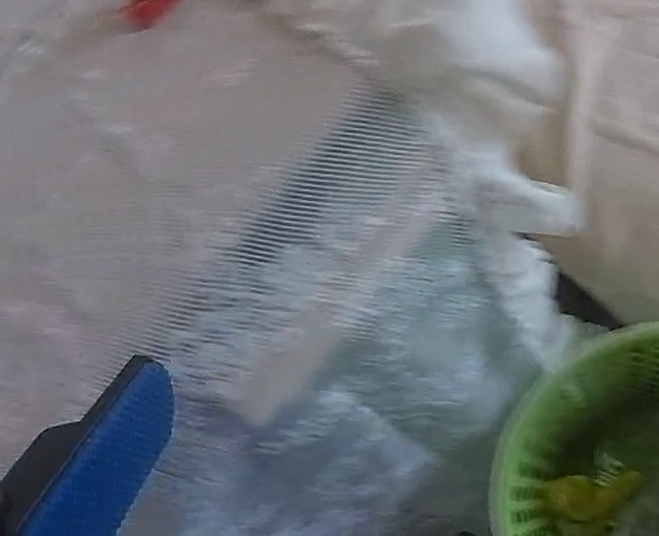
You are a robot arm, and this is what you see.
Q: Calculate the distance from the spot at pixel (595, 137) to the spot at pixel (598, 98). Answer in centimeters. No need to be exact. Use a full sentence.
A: The vector from the spot at pixel (595, 137) to the spot at pixel (598, 98) has a length of 4 cm.
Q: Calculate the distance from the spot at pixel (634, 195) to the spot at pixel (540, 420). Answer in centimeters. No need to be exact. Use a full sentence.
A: The vector from the spot at pixel (634, 195) to the spot at pixel (540, 420) has a length of 22 cm.
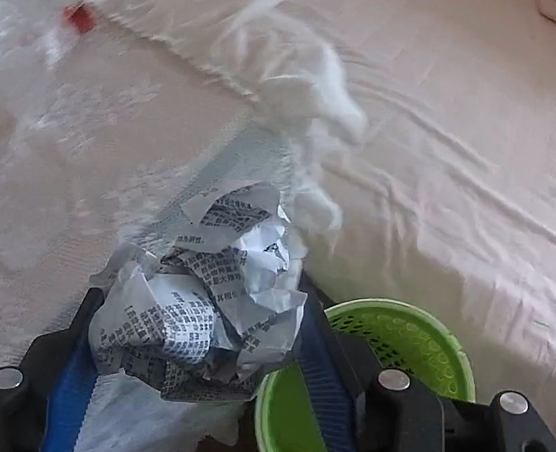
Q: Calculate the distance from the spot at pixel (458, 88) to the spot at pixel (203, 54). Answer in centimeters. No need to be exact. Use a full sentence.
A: The vector from the spot at pixel (458, 88) to the spot at pixel (203, 54) has a length of 60 cm.
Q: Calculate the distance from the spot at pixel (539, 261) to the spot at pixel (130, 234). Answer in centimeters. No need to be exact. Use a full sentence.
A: The vector from the spot at pixel (539, 261) to the spot at pixel (130, 234) has a length of 61 cm.
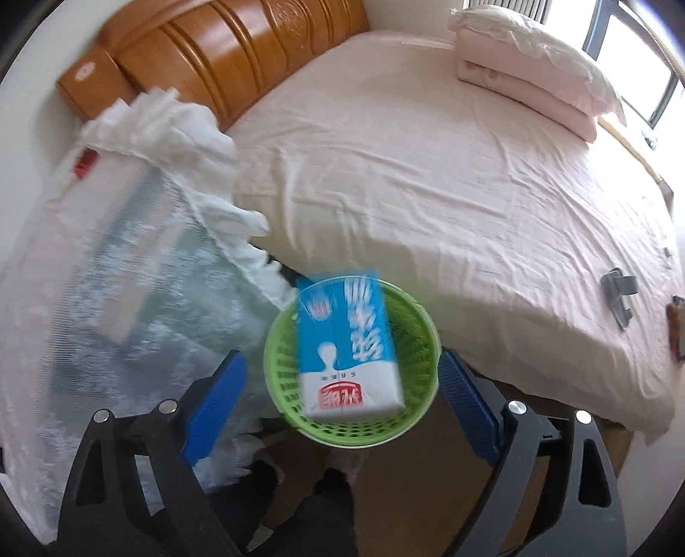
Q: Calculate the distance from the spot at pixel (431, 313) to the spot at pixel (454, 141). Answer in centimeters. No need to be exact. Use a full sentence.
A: The vector from the spot at pixel (431, 313) to the spot at pixel (454, 141) has a length of 46 cm.
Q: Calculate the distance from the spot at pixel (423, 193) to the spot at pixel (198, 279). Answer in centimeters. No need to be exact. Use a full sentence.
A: The vector from the spot at pixel (423, 193) to the spot at pixel (198, 279) has a length of 45 cm.
